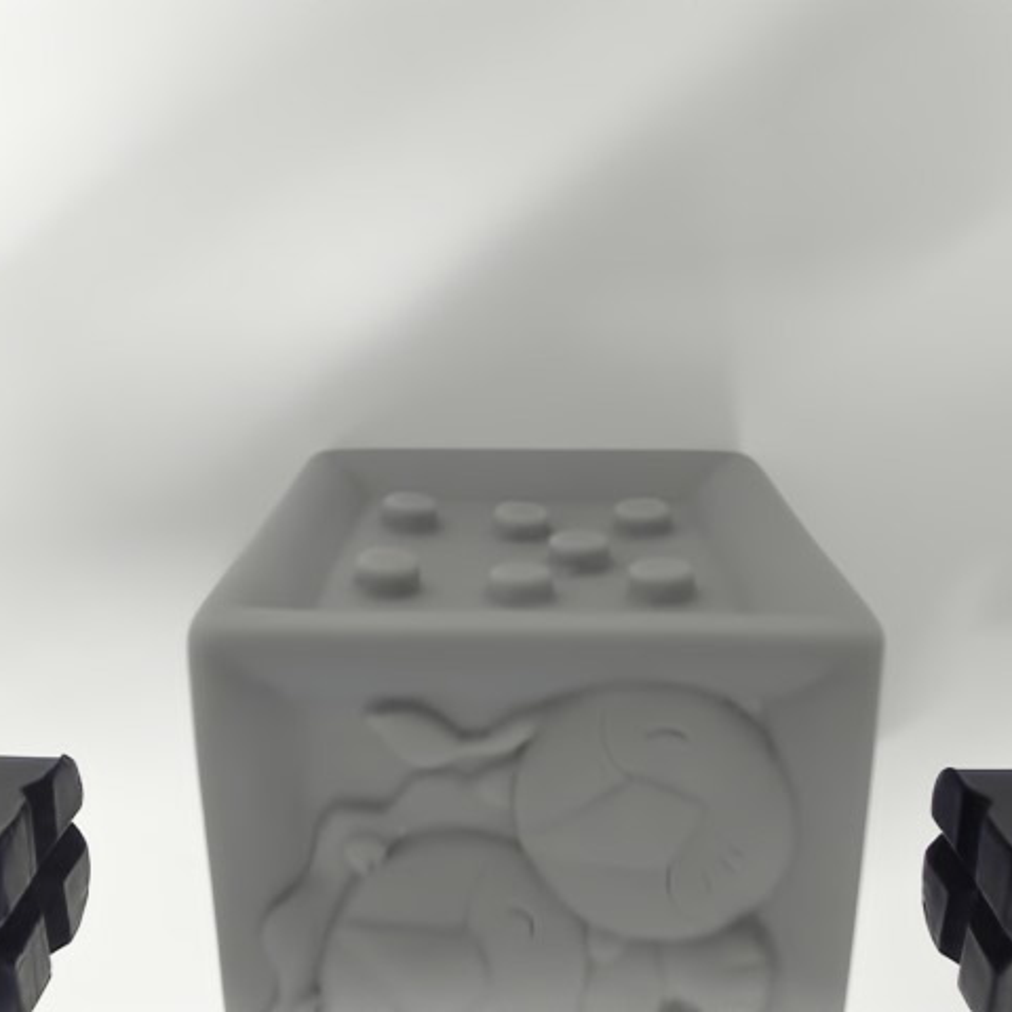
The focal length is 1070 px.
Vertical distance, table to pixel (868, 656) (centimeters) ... 5.3
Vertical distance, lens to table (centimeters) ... 12.8
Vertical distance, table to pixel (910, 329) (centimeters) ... 0.0
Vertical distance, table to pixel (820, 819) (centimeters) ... 5.2
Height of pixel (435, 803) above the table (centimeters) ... 5.1
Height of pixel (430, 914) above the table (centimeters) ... 5.1
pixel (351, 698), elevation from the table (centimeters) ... 5.1
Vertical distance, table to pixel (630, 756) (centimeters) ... 5.1
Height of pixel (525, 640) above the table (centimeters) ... 5.1
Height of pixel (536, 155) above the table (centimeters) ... 0.0
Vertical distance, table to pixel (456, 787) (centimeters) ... 5.1
